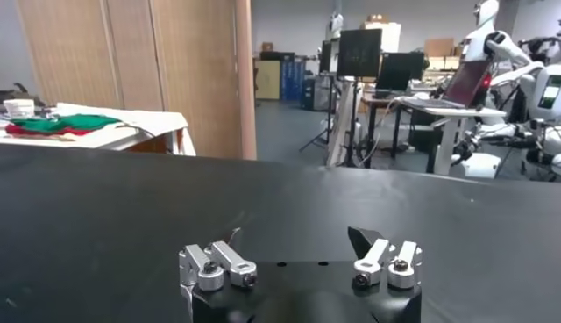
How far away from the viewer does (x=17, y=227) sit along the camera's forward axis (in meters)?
0.397

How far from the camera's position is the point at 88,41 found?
1940 millimetres

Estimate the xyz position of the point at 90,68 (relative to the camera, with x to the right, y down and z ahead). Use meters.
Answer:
(-1.345, -0.682, 2.004)

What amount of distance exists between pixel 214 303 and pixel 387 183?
0.472 metres

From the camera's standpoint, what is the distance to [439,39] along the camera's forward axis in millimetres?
5973

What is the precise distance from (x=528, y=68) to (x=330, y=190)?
95.44 inches

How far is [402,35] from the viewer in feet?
20.978

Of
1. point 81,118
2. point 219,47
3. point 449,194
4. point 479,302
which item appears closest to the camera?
point 479,302

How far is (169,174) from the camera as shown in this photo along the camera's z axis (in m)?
0.584

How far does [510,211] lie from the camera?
0.445 m

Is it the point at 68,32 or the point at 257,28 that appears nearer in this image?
the point at 68,32

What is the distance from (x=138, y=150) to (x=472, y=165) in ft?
8.476

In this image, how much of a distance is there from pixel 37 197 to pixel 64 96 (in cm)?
198.1

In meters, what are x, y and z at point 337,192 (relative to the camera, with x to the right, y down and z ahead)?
(0.097, 0.046, 0.509)

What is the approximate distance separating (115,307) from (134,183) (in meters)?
0.308

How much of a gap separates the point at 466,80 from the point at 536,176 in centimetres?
188.1

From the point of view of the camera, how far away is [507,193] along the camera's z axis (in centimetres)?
50.5

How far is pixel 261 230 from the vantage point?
0.398 m

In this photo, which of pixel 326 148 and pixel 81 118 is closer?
pixel 81 118

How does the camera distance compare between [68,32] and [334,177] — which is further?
[68,32]

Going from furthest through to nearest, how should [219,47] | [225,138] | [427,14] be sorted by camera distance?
[427,14]
[225,138]
[219,47]

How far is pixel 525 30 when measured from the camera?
605.3 centimetres

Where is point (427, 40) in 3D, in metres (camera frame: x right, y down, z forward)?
(3.088, -2.664, 6.083)
